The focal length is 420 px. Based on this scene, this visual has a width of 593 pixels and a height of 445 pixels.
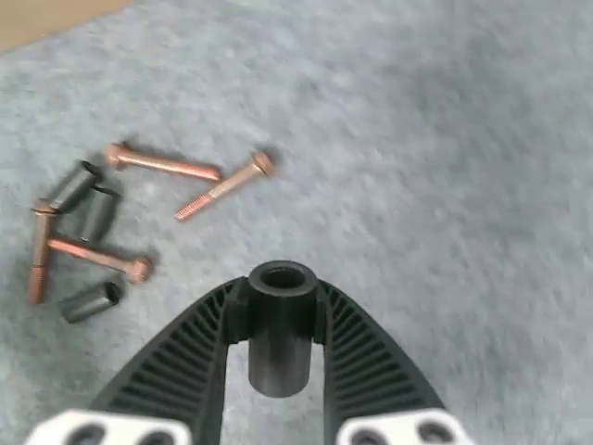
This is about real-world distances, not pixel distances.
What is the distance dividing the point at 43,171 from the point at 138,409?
0.274 m

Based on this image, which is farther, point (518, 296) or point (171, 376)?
point (518, 296)

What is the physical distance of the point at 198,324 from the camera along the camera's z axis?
0.104m

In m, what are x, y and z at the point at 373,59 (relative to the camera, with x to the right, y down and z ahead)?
(0.044, -0.106, 0.271)

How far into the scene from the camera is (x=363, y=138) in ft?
0.898

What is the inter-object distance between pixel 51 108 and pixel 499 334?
0.340 meters

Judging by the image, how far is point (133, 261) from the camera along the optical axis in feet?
0.917

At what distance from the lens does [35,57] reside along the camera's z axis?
292 mm

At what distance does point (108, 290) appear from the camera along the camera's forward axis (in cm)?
28.1

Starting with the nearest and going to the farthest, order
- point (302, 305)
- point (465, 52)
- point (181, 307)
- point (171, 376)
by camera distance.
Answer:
point (171, 376) < point (302, 305) < point (465, 52) < point (181, 307)

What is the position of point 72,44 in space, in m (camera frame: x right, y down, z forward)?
(-0.161, -0.123, 0.289)

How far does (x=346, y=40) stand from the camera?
0.894ft

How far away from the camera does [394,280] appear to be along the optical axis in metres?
0.276

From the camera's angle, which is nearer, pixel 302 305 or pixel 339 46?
pixel 302 305

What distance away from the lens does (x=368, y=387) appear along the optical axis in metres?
0.086

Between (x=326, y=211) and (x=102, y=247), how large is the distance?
158 millimetres

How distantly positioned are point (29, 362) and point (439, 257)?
0.977 feet

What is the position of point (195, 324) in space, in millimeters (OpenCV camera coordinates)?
(-27, 25, 104)

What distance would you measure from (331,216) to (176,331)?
188 mm

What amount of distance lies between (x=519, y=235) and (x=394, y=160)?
0.093 meters

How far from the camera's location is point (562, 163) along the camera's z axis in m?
0.264

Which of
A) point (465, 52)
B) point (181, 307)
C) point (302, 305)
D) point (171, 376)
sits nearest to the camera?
point (171, 376)
